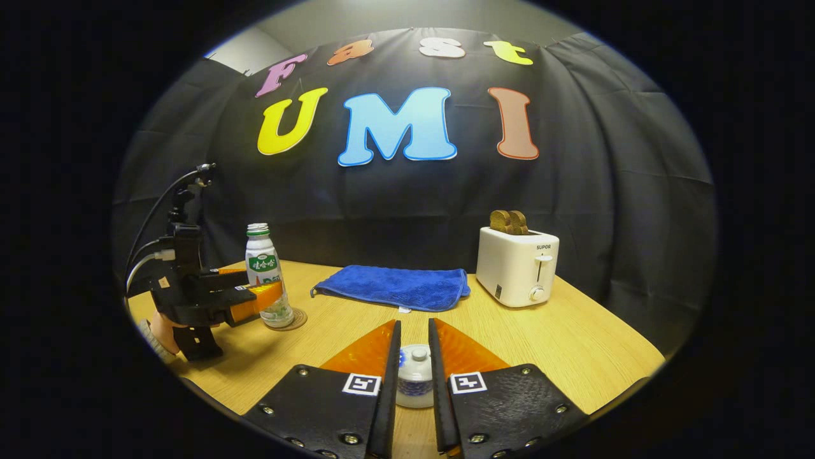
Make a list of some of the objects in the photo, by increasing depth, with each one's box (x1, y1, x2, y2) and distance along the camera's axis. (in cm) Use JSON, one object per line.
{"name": "small white bottle", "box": [245, 223, 294, 328], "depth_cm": 25.8}
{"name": "white toaster", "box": [476, 227, 559, 307], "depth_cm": 35.2}
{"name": "blue towel", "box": [311, 265, 470, 312], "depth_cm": 42.5}
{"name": "blue letter M", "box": [338, 87, 457, 166], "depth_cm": 54.0}
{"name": "yellow letter U", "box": [257, 87, 328, 155], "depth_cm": 57.1}

